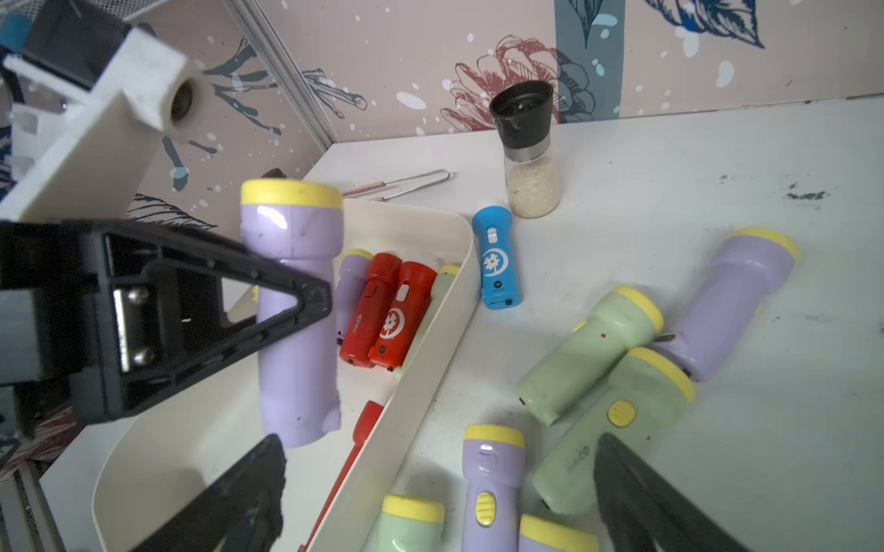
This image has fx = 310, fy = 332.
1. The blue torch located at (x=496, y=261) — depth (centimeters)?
32.4cm, roughly.
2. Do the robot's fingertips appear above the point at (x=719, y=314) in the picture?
No.
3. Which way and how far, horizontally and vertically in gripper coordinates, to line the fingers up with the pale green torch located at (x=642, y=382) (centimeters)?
Shift 13.4cm right and 6.6cm down.
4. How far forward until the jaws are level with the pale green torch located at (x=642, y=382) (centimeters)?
9.4cm forward.
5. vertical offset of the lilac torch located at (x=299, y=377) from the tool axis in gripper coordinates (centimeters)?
Move the gripper 2.1cm down.
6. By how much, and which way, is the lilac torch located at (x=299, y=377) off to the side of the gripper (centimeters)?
From here, 6.9cm left.
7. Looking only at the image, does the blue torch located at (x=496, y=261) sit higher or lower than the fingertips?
In the image, the blue torch located at (x=496, y=261) appears higher than the fingertips.
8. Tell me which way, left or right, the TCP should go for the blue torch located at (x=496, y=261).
right
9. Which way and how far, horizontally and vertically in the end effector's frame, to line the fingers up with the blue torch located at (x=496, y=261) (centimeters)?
The gripper should go 5.6cm right and 4.6cm down.
